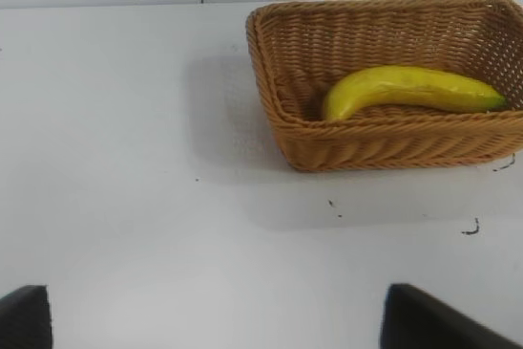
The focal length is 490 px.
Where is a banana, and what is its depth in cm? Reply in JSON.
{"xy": [413, 87], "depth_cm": 49.9}
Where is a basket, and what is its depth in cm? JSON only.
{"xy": [370, 148], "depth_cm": 43.9}
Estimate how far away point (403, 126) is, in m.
0.401
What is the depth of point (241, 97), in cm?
55.8
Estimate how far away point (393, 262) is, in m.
0.423
